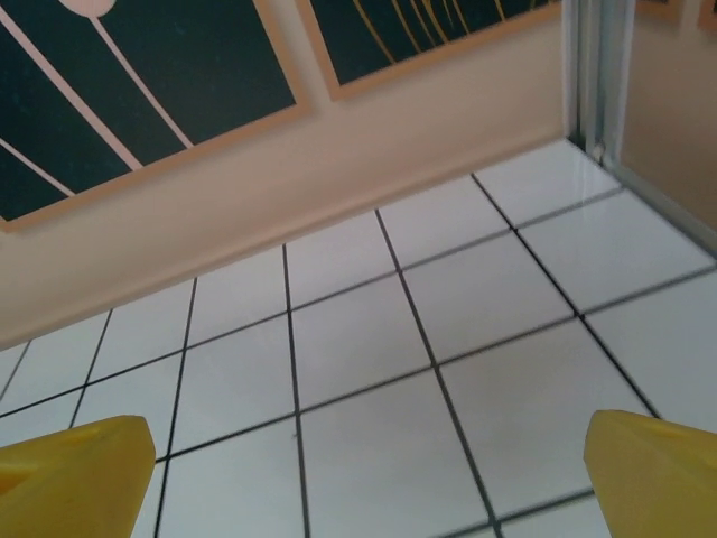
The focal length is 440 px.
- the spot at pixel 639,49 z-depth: 0.367 m
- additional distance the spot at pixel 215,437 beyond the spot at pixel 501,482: 0.077 m
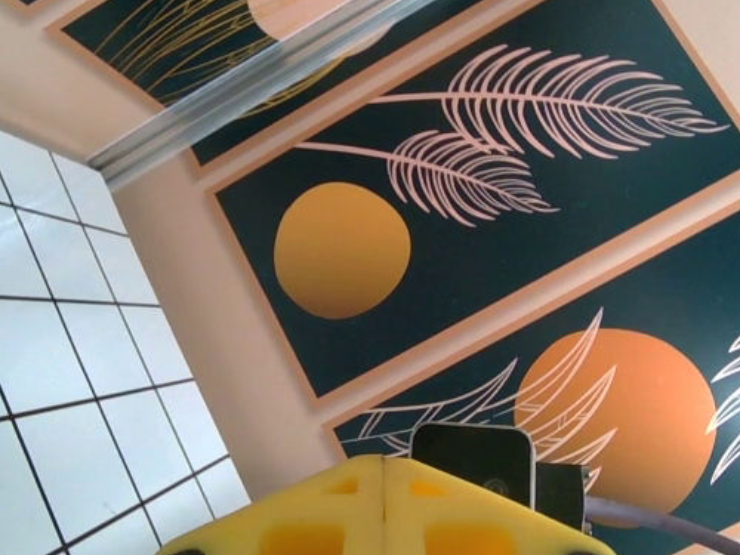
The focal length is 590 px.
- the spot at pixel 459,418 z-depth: 0.716 m
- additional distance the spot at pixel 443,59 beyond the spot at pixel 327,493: 0.675 m
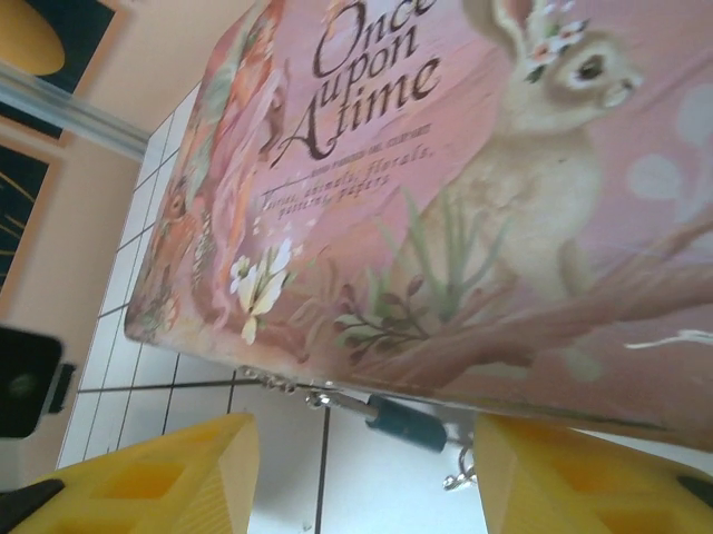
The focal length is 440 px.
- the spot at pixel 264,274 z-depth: 0.133 m
